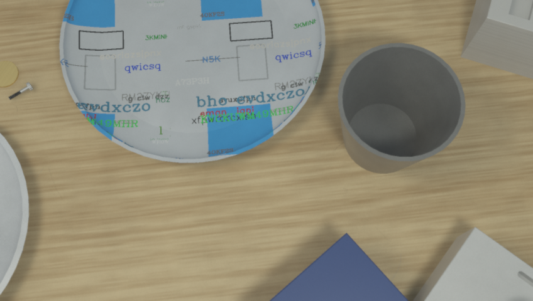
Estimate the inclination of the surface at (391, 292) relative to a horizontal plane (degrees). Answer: 0
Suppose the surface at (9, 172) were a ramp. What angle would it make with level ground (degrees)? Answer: 24
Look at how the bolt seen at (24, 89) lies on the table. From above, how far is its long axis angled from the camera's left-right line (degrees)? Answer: 34
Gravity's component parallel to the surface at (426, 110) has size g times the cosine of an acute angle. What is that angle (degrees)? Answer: 10
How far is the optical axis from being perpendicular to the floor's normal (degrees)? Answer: 73
